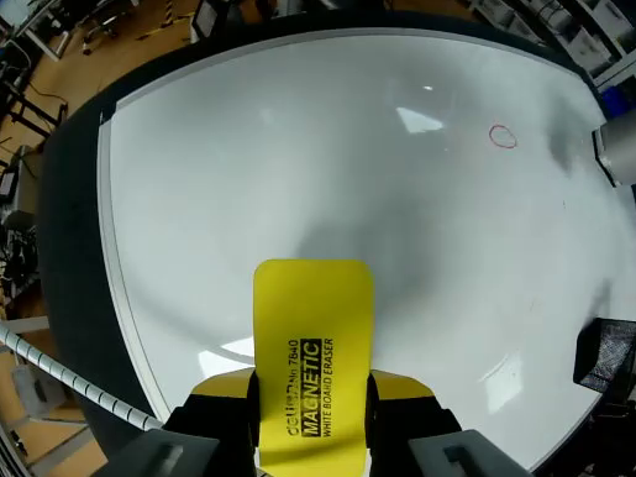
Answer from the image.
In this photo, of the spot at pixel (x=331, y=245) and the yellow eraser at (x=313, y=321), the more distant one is the spot at pixel (x=331, y=245).
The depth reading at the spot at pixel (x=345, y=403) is 8.3 centimetres.
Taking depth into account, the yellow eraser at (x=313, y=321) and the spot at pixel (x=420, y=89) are 22.2 centimetres apart.
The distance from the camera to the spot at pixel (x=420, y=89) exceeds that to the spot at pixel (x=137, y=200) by 2.8 centimetres.
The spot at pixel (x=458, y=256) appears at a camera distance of 17.7 centimetres.
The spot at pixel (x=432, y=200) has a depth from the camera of 18.2 centimetres.
